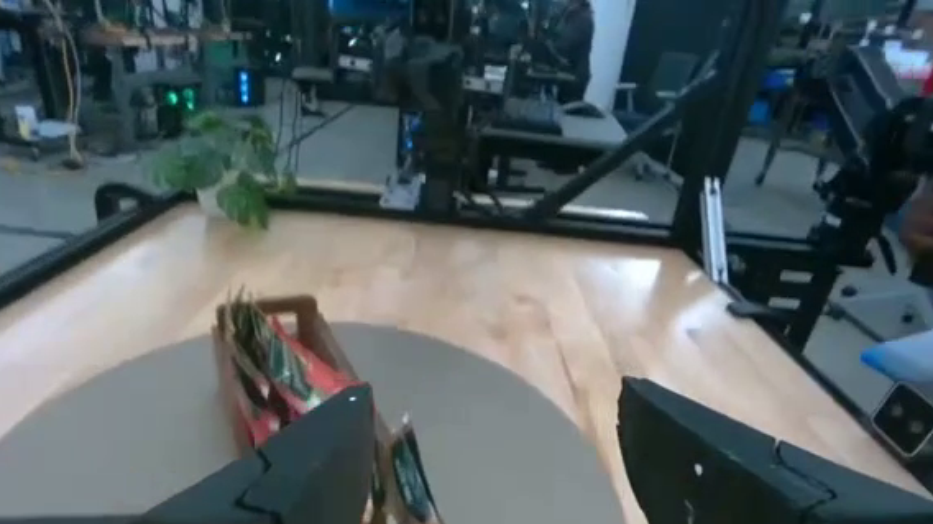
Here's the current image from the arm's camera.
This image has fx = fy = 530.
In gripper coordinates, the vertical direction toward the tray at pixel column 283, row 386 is down.
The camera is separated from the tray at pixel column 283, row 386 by 26.3 cm.
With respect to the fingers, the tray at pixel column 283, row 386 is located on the left.
